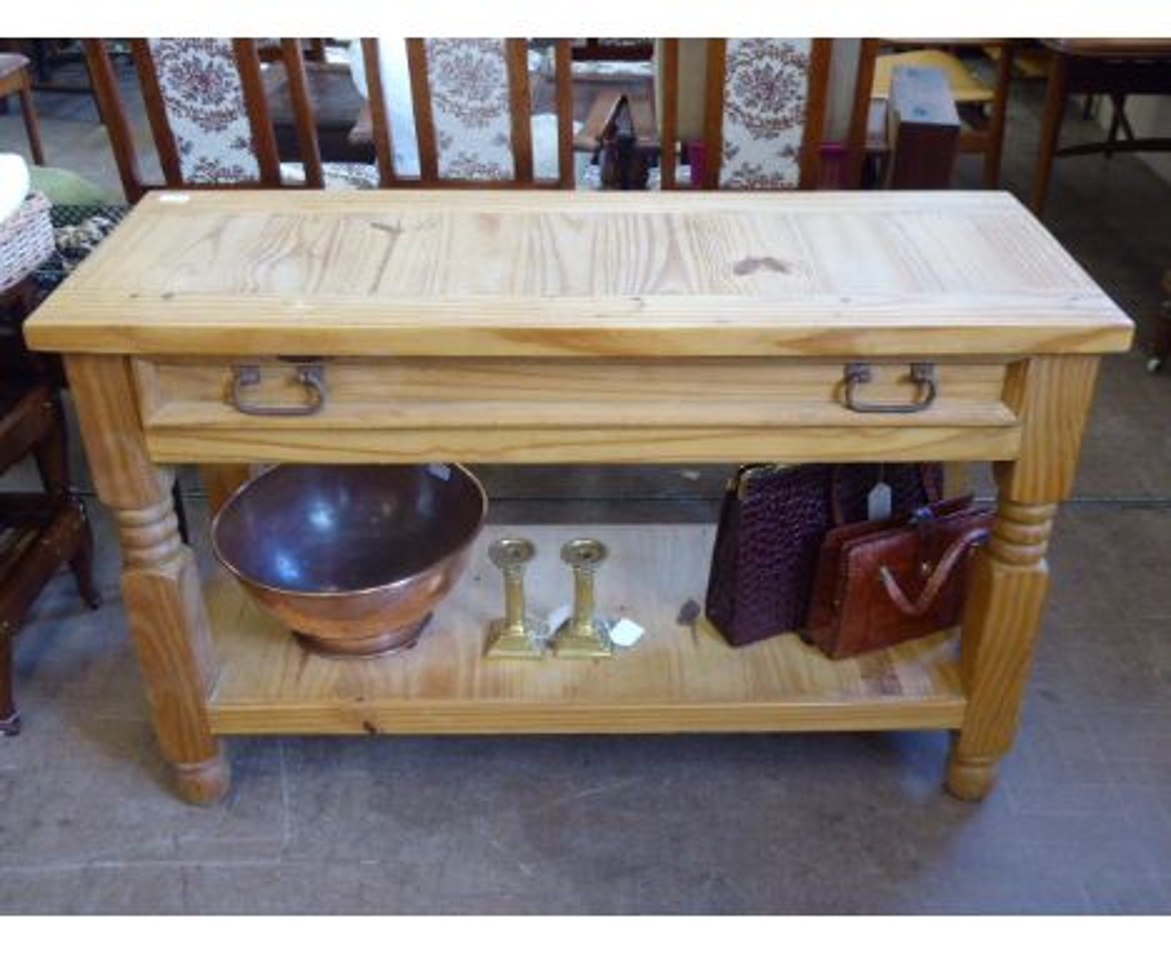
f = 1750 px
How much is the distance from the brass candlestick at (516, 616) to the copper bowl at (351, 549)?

29 centimetres.

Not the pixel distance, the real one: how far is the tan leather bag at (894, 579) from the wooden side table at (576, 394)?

54 centimetres.

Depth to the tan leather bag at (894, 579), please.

226 centimetres.

